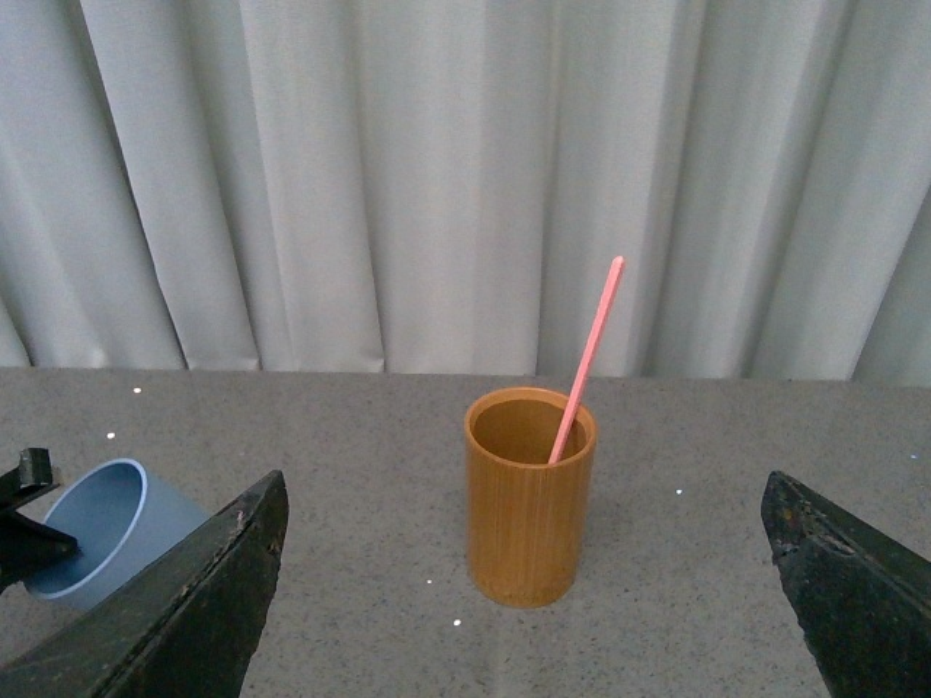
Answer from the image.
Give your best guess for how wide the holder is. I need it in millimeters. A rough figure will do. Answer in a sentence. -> The breadth of the holder is about 74mm.
